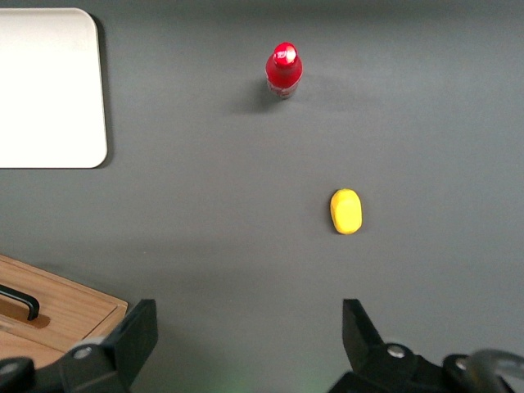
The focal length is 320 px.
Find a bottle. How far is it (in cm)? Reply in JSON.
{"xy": [284, 63], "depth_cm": 38.0}
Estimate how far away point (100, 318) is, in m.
0.56
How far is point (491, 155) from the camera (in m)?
0.56
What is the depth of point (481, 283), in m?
0.60
